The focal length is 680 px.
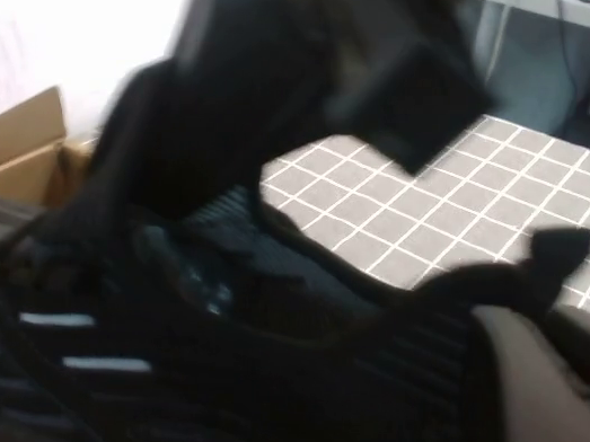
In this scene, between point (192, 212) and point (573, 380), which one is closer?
point (573, 380)

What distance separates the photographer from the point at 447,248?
626 millimetres

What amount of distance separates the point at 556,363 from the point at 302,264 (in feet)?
0.361

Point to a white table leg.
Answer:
(489, 33)

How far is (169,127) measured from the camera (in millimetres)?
173

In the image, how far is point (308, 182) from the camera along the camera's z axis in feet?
2.294

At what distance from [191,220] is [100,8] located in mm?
585

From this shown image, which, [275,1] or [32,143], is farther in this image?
[32,143]

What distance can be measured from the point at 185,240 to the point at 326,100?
0.186 feet

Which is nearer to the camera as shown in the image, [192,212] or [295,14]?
[295,14]

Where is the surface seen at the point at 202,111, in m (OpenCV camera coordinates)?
(-0.023, -0.027, 0.169)

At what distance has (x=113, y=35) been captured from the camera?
2.415 feet

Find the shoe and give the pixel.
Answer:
(78, 362)

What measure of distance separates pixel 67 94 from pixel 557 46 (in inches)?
47.19

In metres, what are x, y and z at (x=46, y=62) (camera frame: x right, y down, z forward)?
(-0.251, -0.161, 0.686)

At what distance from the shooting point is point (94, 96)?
753 millimetres

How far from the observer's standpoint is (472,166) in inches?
28.80

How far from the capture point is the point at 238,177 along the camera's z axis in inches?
7.30

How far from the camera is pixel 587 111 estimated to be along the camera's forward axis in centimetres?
179.3
